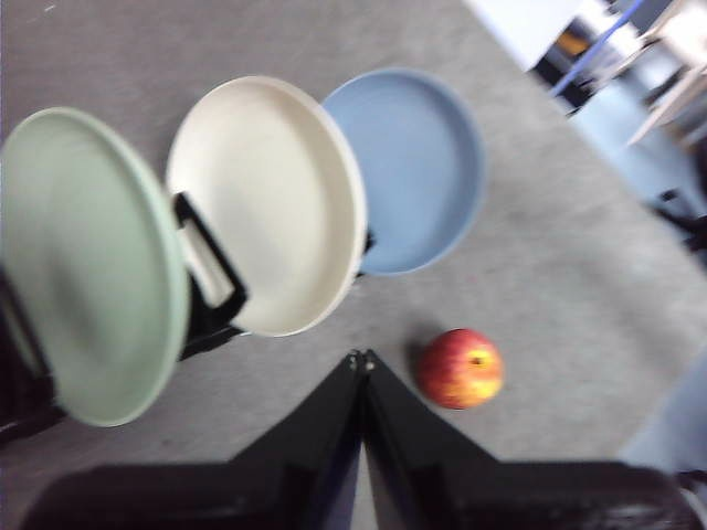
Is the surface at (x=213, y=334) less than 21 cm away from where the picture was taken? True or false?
false
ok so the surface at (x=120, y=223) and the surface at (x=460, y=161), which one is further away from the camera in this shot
the surface at (x=460, y=161)
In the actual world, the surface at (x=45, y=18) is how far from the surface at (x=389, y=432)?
65.0 cm
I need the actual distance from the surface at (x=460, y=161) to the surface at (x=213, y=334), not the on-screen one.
27.1 cm
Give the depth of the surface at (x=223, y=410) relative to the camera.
41.1 cm
